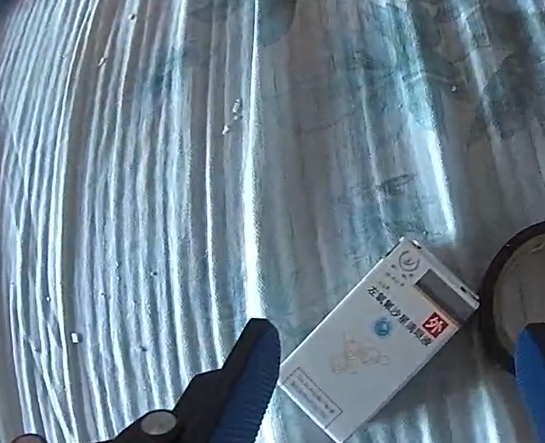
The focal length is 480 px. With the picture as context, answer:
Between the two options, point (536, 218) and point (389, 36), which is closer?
point (536, 218)

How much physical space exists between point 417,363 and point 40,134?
214 millimetres

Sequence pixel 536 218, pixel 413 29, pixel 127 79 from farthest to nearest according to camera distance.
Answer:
pixel 127 79, pixel 413 29, pixel 536 218

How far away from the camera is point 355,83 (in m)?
0.183

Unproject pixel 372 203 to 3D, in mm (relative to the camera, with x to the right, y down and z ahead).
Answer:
(36, -7, 171)

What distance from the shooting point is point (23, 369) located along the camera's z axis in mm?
209

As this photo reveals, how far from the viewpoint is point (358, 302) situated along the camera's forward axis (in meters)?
0.142

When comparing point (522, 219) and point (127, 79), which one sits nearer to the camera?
point (522, 219)

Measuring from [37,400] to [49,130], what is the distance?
0.437ft

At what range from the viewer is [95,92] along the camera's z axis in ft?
0.739

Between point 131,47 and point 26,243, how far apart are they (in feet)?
0.361

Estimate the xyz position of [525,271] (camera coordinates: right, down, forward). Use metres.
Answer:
(0.085, 0.018, 0.146)

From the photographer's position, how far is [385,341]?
0.137 meters

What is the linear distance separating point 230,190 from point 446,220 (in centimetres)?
8.3

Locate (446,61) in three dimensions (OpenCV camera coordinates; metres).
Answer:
(0.066, -0.063, 0.172)

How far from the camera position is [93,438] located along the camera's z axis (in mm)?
190

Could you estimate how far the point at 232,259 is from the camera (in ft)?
0.599

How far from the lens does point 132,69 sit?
0.722 feet

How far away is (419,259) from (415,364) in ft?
0.105

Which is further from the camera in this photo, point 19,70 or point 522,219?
point 19,70

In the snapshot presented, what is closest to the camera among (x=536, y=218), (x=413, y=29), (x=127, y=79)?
(x=536, y=218)

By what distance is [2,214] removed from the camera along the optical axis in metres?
0.232

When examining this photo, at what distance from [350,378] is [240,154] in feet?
0.319
